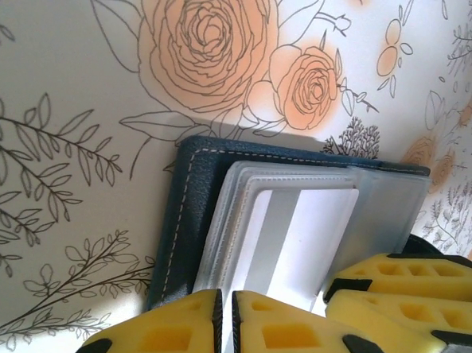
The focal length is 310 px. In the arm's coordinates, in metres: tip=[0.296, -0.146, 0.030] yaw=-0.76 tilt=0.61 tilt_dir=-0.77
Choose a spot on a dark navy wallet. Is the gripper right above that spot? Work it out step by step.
Dark navy wallet: pixel (204, 161)
Where the gripper would land: (212, 287)
Gap right in the image ≈ 0.002 m
Gap up in the image ≈ 0.042 m
Image right, in the arm's axes = (cos(yaw), sin(yaw)) = (cos(-0.76), sin(-0.76)) = (0.725, -0.689)
Image up, in the arm's axes = (-sin(yaw), cos(yaw)) = (0.689, 0.725)
Move = gap right · image right + gap up · image up = 0.002 · (0.725, -0.689) + 0.042 · (0.689, 0.725) = (0.030, 0.029) m
Target = tip + move = (0.296, -0.146) + (0.030, 0.029) = (0.326, -0.117) m
Length of the move = √(0.030² + 0.029²) = 0.042 m
Lined up (within 0.02 m)? 0.042 ≥ 0.02, so no
